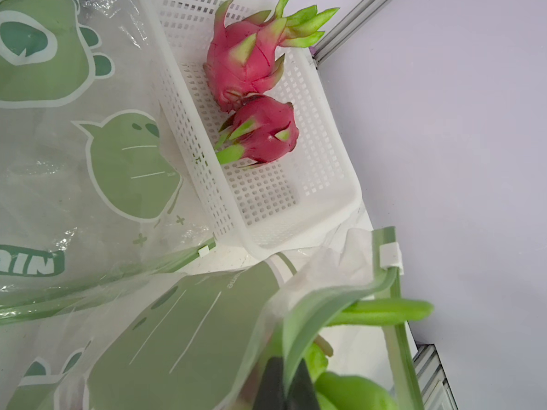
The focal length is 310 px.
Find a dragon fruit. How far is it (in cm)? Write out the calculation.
Pixel: (260, 129)
Opposite edges: (220, 130), (297, 128)
Size in pixels = √((297 - 220)² + (130 - 128)²) = 77 px
Actual size ≈ 11.0 cm
Distance from the camera = focal length × actual size / size in pixels = 310 × 11.0 / 77 = 44.3 cm
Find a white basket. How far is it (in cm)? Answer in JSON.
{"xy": [272, 206], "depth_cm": 50.9}
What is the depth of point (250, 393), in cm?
9.1
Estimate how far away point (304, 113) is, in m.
0.530
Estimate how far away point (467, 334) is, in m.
0.668
